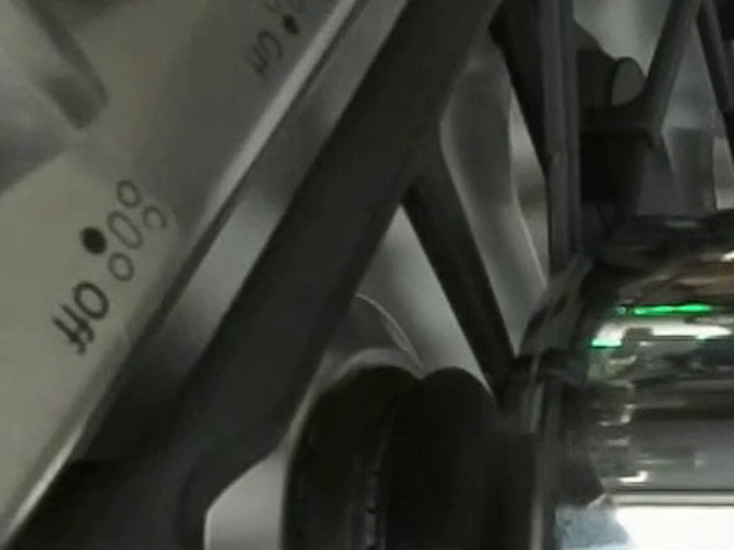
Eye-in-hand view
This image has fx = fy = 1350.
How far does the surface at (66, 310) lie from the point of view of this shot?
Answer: 20.3 centimetres.
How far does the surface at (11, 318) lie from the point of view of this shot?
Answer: 19.7 centimetres.
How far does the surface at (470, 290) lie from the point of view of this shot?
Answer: 29.7 centimetres.
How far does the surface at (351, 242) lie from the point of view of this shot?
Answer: 25.5 centimetres.
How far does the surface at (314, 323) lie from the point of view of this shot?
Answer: 24.0 centimetres.
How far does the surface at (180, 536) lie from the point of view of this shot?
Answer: 20.7 centimetres.
